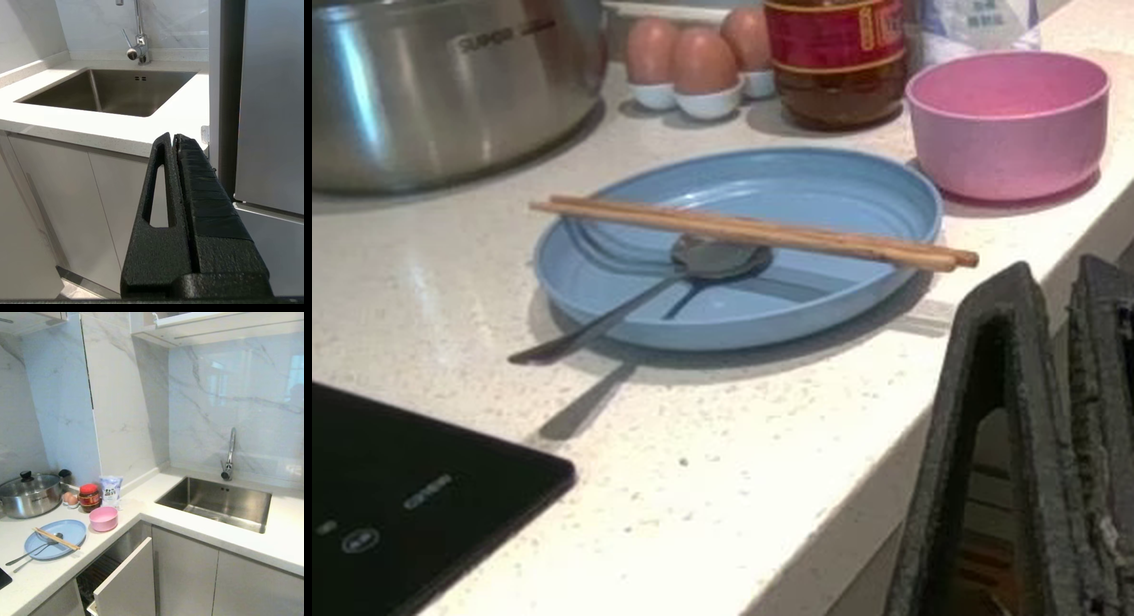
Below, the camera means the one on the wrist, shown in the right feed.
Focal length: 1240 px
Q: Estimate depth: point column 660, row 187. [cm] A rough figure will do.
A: 71 cm, roughly.
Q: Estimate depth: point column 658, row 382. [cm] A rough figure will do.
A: 56 cm, roughly.
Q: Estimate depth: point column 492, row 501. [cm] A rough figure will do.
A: 49 cm, roughly.
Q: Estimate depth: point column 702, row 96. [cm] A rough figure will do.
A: 85 cm, roughly.
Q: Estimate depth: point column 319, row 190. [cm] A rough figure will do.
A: 80 cm, roughly.
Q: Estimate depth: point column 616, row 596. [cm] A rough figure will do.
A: 43 cm, roughly.
